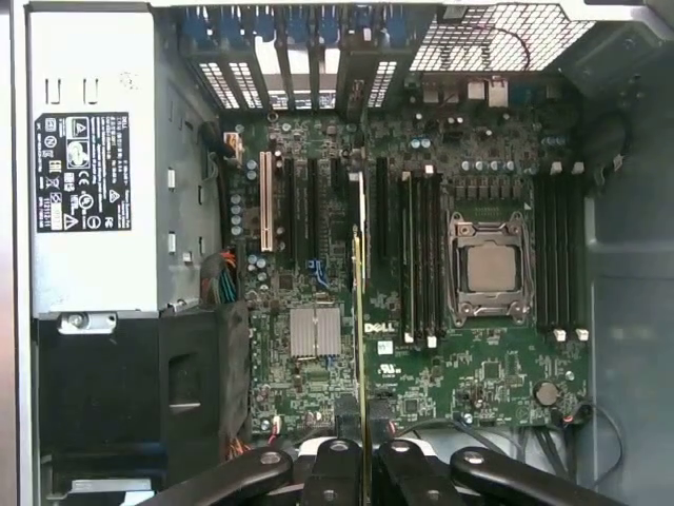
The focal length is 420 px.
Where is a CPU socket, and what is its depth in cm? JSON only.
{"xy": [490, 284], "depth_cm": 37.0}
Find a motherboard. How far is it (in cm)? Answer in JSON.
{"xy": [467, 331], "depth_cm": 37.7}
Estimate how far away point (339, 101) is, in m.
0.348
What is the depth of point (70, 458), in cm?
22.9
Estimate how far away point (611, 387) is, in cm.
35.3
